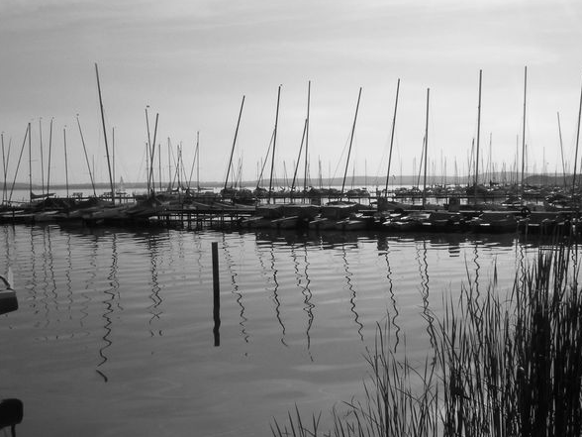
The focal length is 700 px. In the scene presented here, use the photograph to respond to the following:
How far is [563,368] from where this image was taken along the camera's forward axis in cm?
520

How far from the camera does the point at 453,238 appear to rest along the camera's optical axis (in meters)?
36.6

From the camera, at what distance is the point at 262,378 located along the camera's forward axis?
37.6 feet

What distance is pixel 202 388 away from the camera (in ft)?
36.2

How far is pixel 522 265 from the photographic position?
6158 mm

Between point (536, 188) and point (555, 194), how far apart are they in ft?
54.9

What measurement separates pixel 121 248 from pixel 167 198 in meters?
23.7

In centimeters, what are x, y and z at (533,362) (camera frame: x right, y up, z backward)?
(185, -109, -532)

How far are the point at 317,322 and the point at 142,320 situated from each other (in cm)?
409

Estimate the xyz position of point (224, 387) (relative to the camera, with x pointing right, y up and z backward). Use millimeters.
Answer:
(-1045, -2652, -11023)

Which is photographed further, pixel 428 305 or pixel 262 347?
pixel 428 305

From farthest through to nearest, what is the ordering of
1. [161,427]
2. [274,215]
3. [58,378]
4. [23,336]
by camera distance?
1. [274,215]
2. [23,336]
3. [58,378]
4. [161,427]

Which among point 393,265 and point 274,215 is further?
point 274,215

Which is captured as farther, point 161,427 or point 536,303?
point 161,427

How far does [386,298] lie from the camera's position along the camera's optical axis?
1853 centimetres

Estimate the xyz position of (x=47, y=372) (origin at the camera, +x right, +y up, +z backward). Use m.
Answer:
(-4.17, -2.63, -12.12)

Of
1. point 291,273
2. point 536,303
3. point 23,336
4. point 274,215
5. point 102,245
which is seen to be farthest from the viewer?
point 274,215

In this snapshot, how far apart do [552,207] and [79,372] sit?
3714cm

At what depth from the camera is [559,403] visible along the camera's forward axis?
4.96 meters

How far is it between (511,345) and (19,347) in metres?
10.9

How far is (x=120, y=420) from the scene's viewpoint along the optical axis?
9.64 metres

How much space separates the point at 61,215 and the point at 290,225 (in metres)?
19.2

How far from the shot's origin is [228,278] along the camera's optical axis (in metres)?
23.1
